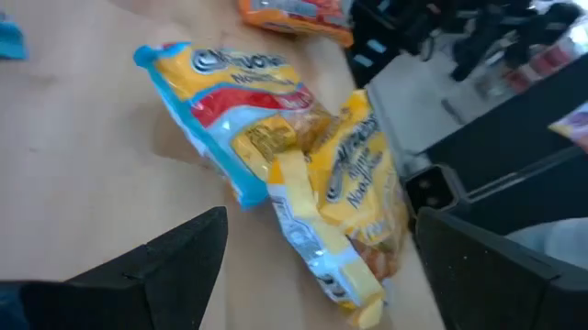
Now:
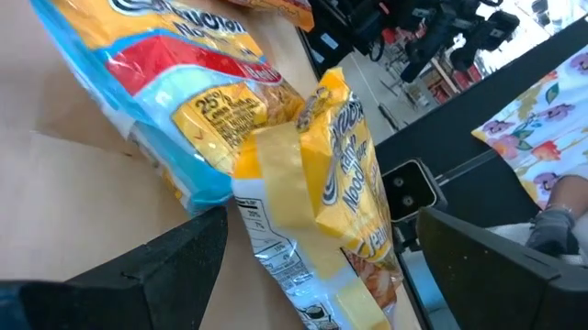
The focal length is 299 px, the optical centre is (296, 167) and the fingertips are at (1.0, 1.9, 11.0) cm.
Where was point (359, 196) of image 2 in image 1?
[363, 196]
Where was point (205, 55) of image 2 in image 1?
[252, 96]
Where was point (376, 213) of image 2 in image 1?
[378, 209]
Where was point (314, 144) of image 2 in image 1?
[320, 163]
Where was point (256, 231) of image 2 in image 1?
[284, 219]
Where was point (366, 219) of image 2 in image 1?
[366, 213]
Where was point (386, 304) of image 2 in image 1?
[382, 279]
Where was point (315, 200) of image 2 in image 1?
[321, 199]
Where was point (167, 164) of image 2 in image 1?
[228, 174]
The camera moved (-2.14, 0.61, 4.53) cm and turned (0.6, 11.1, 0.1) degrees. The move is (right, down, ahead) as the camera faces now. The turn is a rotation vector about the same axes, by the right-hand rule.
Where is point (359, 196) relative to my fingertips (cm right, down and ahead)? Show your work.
In image 1: (363, 196)
Lens distortion: small
With the camera's turn undone = (363, 196) rotated by (-0.6, -11.1, -0.1) degrees = (304, 198)
Parallax in x = 304 − 359 = -55 px
Pixels from centre = 304 − 296 = 8 px
Depth = (focal length × move right − pixels from centre × move ahead) / parallax = (299 × (-2.14) − 8 × 4.53) / (-55) = (-639.86 − 36.24) / (-55) = -676.1 / (-55) = 12.3 cm
Right of the camera = (x − centre x) × depth / focal length = (359 − 296) × 12.3 / 299 = 2.6 cm
Down from the camera = (y − centre y) × depth / focal length = (196 − 167) × 12.3 / 299 = 1.2 cm
Offset = (right, down, depth) − fingertips = (2.6, 1.2, 12.3) − (1.0, 1.9, 11.0) = (1.6, -0.7, 1.3) cm
Would the fingertips close on that exact spot? no
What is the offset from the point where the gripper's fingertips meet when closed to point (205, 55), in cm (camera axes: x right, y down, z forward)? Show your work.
In image 1: (252, 96)
Lens distortion: small
With the camera's turn undone = (252, 96) rotated by (-0.6, -11.1, -0.1) degrees = (190, 96)
Parallax in y = 96 − 55 = 41 px
Pixels from centre = 96 − 167 = -71 px
Depth = (focal length × move down − pixels from centre × move ahead) / parallax = (299 × 0.61 − (-71) × 4.53) / 41 = (182.39 − (-321.63)) / 41 = 504.02 / 41 = 12.3 cm
Right of the camera = (x − centre x) × depth / focal length = (205 − 296) × 12.3 / 299 = -3.7 cm
Down from the camera = (y − centre y) × depth / focal length = (55 − 167) × 12.3 / 299 = -4.6 cm
Offset = (right, down, depth) − fingertips = (-3.7, -4.6, 12.3) − (1.0, 1.9, 11.0) = (-4.7, -6.5, 1.3) cm
Would the fingertips close on that exact spot? no
